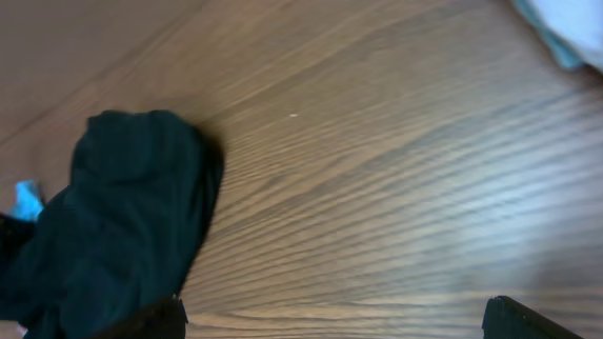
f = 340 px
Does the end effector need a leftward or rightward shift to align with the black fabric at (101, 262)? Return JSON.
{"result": "left"}
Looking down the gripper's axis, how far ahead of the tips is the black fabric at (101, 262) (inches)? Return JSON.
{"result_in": 10.4}
